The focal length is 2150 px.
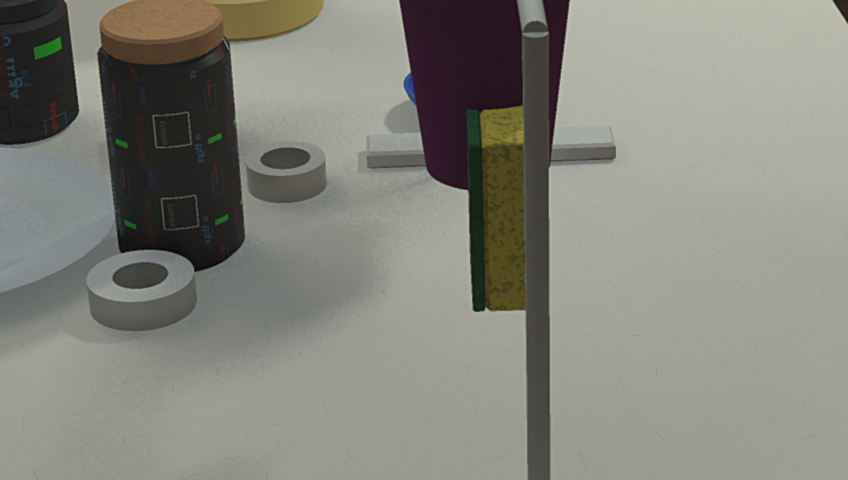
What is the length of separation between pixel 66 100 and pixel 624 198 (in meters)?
0.38

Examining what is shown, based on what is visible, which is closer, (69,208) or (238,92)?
(69,208)

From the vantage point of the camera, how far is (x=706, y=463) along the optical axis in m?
1.07

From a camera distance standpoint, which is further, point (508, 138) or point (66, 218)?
point (66, 218)

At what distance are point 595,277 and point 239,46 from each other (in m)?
0.43

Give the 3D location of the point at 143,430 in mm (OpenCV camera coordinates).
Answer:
(-146, 99, 1115)

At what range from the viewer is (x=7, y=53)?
139.5 cm

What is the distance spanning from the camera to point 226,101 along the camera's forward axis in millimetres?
1232

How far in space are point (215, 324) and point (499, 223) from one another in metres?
0.29

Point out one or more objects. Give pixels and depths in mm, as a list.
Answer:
- sponge (496, 209): 961 mm

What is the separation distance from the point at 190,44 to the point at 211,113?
4.5cm

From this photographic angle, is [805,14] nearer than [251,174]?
No

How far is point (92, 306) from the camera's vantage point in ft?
3.99

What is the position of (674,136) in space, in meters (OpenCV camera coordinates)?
(0.165, -0.068, 1.411)

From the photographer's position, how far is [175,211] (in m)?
1.24

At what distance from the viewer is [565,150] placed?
1.38m

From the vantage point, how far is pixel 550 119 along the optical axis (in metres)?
1.00

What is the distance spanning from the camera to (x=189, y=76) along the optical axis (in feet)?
3.95
